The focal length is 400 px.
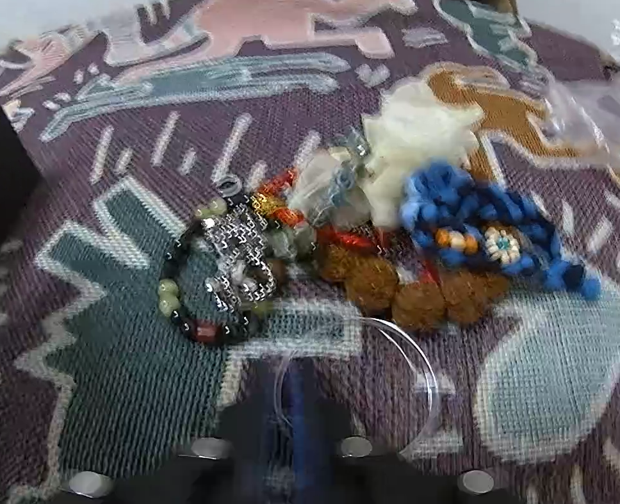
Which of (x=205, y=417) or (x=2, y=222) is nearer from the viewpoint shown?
(x=205, y=417)

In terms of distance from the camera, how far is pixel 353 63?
274mm

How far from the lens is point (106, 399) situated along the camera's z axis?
12.4cm

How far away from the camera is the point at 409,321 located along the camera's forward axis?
131mm

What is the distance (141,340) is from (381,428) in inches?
3.70

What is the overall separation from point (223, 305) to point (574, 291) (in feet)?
0.486

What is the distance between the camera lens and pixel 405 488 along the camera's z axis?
6.6 cm

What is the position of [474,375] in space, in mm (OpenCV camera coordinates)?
(60, 43, 128)

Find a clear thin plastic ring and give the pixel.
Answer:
(412, 358)

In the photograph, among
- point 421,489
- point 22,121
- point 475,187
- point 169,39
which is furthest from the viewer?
point 169,39

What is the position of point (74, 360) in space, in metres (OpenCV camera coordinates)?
(-0.093, 0.043, 0.132)

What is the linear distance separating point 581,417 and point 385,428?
7.9 centimetres

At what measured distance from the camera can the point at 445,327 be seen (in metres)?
0.140

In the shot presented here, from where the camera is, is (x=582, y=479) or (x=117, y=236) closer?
(x=582, y=479)

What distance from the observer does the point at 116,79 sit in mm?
288

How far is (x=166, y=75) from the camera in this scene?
0.917 ft

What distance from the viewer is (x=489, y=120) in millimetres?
226

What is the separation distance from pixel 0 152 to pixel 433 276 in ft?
0.748
